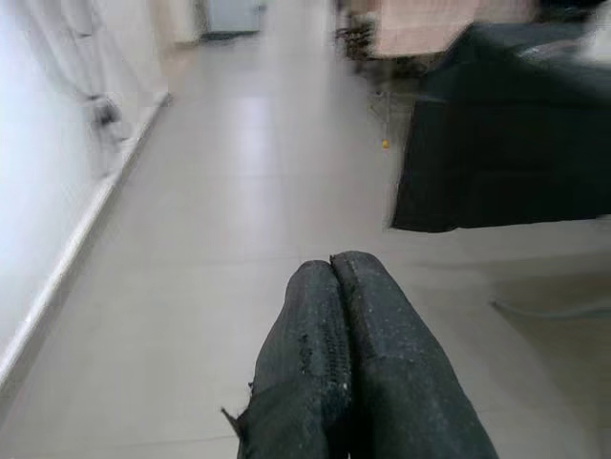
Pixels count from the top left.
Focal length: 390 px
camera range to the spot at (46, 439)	0.794 m.
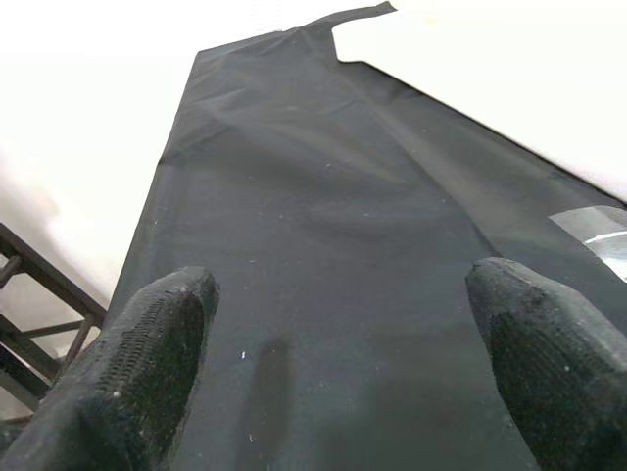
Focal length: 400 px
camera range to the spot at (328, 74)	0.401 m.
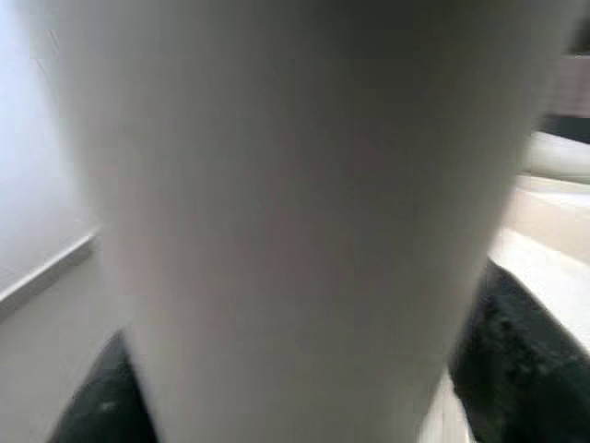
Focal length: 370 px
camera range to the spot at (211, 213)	0.047 m.
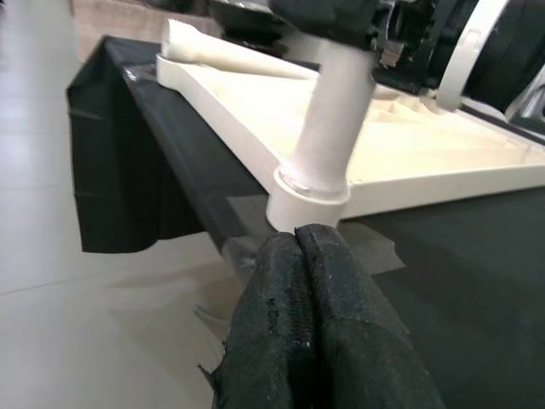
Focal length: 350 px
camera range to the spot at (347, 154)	0.208 m.
